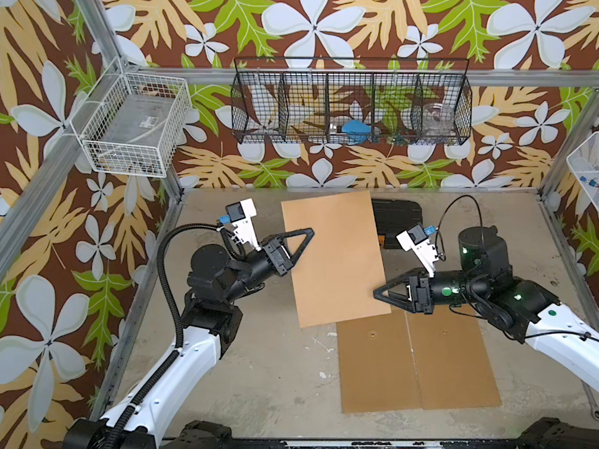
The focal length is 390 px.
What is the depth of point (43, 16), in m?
0.712
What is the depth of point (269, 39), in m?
0.898
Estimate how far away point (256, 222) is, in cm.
67.6
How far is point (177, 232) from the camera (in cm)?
62.9
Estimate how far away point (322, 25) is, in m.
0.866
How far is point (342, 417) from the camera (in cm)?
82.0
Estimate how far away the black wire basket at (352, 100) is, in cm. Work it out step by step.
Physical span ≈ 21.0 cm
Opposite edges: (352, 58), (352, 143)
Apparent span = 143 − 58 = 85 px
Depth = focal length × physical span / apparent span = 390 × 21.0 / 85 = 96.4 cm
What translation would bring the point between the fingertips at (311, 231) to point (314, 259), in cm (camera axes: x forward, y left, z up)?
0.2, -0.5, -5.2
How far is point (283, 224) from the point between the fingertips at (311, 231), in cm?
5.4
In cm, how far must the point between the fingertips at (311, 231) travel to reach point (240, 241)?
12.9
